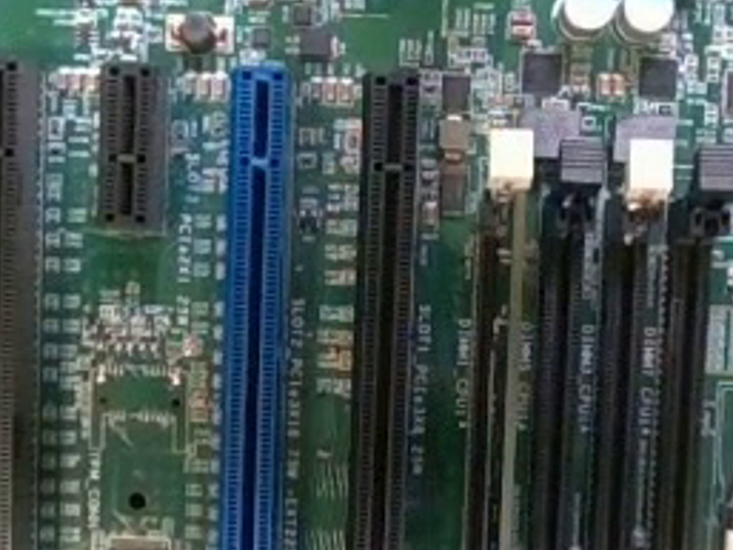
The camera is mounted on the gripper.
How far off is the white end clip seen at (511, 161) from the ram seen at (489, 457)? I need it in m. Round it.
approx. 0.05 m
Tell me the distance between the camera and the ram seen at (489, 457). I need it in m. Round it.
approx. 0.18 m
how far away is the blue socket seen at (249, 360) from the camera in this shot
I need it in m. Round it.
approx. 0.18 m
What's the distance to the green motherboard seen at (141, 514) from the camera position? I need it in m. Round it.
approx. 0.18 m
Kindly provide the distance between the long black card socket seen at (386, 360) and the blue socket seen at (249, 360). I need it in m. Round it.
approx. 0.02 m
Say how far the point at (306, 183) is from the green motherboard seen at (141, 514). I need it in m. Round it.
approx. 0.06 m
